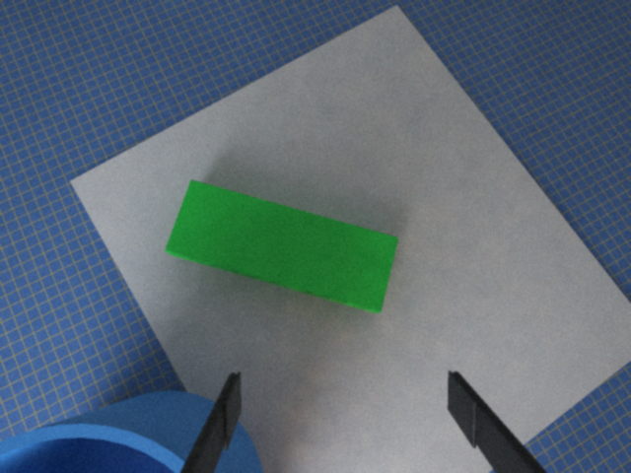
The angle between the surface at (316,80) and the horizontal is 0°.
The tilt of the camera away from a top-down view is 13°.
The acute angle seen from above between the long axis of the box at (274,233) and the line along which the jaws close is 16°.
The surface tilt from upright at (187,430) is 2°.
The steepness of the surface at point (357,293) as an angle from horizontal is 0°.
